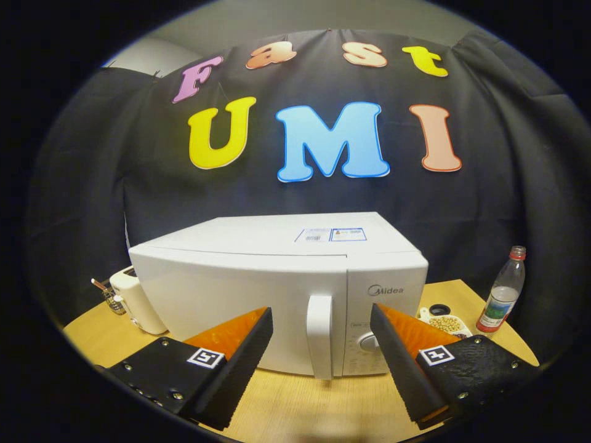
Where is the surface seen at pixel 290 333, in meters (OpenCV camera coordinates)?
(-0.008, 0.128, 0.173)

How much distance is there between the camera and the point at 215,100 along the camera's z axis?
64.3cm

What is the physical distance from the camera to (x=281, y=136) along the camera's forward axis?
608mm

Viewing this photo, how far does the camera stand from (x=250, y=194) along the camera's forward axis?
2.178 feet

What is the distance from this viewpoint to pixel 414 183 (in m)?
0.518

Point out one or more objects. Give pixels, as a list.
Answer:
- counter [317, 400]

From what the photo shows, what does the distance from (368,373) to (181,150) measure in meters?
0.946

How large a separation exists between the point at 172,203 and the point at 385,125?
2.757 feet

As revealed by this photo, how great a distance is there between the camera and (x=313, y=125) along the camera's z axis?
1.877ft

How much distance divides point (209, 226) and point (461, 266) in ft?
2.372

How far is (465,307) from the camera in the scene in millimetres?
279

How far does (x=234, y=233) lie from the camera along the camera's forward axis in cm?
27.1

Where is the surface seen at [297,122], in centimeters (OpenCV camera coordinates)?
(-0.5, -36.7, 58.3)

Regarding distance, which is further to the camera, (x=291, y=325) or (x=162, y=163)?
(x=162, y=163)

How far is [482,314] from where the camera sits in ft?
0.655

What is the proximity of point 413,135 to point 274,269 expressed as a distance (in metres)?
0.619

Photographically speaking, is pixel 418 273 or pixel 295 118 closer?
pixel 418 273

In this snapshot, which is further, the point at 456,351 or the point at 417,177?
the point at 417,177
